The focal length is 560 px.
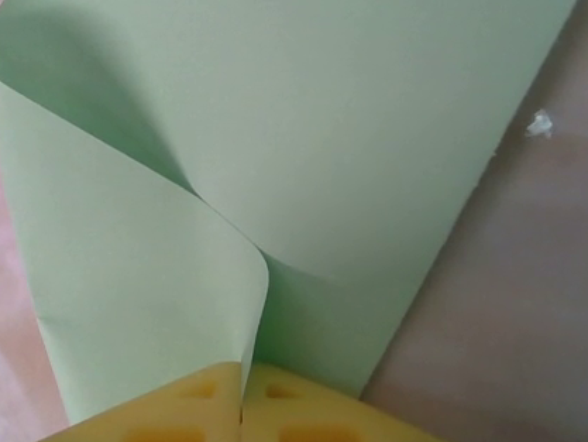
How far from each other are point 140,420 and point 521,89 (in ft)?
0.204

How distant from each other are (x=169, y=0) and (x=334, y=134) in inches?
1.47

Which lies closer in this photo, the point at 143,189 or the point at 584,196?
the point at 584,196

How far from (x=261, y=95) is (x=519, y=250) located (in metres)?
0.041

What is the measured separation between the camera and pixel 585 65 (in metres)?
0.064

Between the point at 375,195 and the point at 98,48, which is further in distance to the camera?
the point at 98,48

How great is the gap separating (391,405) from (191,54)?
0.062m

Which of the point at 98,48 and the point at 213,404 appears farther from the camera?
the point at 98,48

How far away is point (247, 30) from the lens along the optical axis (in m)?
0.082

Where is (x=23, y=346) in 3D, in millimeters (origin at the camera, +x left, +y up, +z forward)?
(65, -30, 129)

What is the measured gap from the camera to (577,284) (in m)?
0.069

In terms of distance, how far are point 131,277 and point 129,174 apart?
0.063 ft

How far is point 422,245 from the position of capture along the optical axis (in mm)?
76

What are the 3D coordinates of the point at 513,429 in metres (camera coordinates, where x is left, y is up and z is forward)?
(-0.028, -0.026, 0.075)

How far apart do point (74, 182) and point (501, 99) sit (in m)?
0.079

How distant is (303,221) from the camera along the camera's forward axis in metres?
0.083

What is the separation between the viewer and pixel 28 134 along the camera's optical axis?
113 mm

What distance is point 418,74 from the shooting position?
0.072 m

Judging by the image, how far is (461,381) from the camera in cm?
7.7

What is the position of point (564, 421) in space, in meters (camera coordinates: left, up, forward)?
(-0.033, -0.024, 0.072)

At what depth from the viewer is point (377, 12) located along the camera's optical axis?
0.238ft
